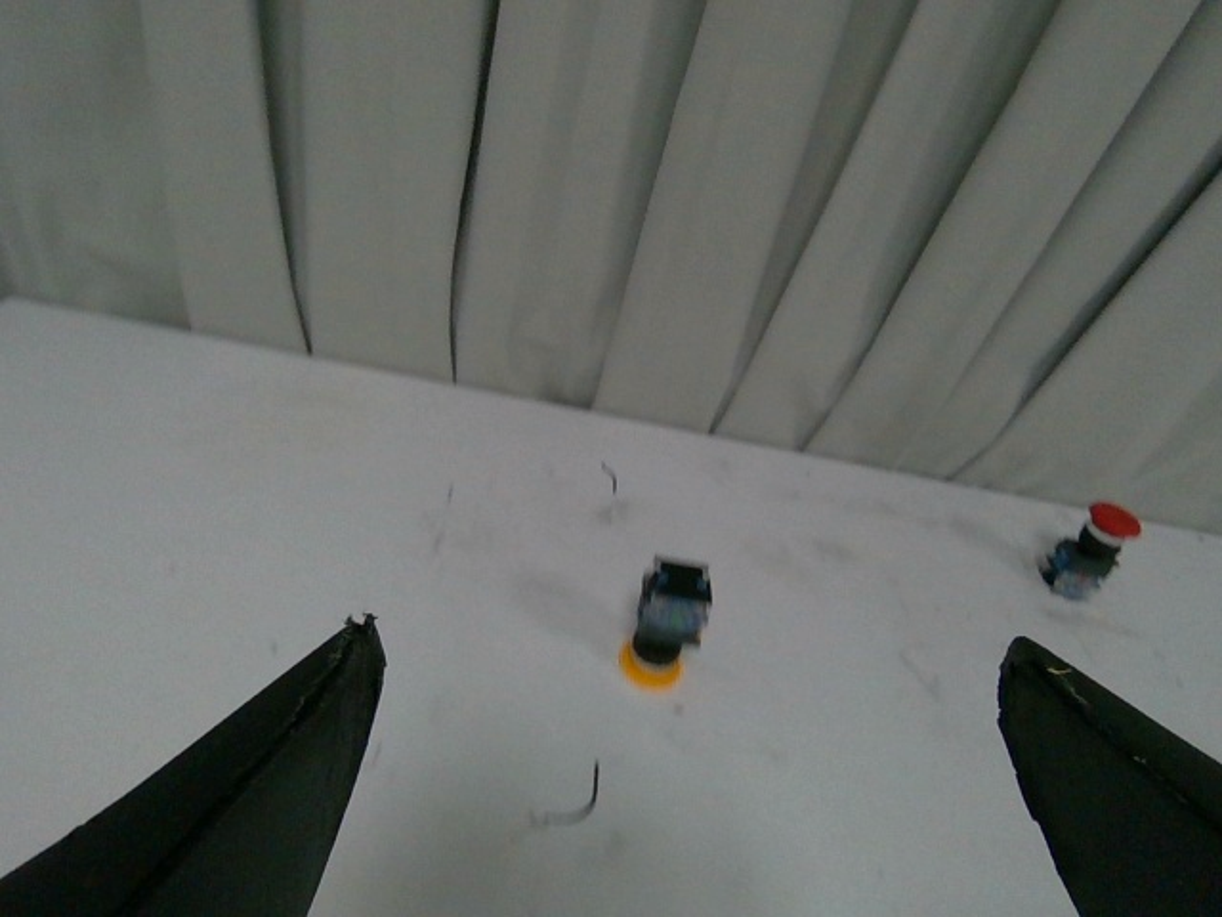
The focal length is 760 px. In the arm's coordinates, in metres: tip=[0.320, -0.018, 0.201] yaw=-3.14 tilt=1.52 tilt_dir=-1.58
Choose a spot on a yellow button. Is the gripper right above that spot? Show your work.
Yellow button: pixel (667, 616)
Spot straight below the gripper: below the picture
Offset right in the picture ≈ 0.066 m
Offset up in the picture ≈ 0.229 m
Picture right, in the arm's axes = (cos(yaw), sin(yaw)) = (cos(-3.14), sin(-3.14)) = (-1.000, -0.002)
Picture up, in the arm's axes = (-sin(yaw), cos(yaw)) = (0.002, -1.000)
Move = offset right × picture right + offset up × picture up = 0.066 × (-1.000, -0.002) + 0.229 × (0.002, -1.000) = (-0.066, -0.229) m
Target = tip + move = (0.320, -0.018) + (-0.066, -0.229) = (0.254, -0.247) m
Distance to move = √((-0.066)² + (-0.229)²) = 0.238 m
Lined up (within 0.02 m)? 0.238 ≥ 0.02, so no
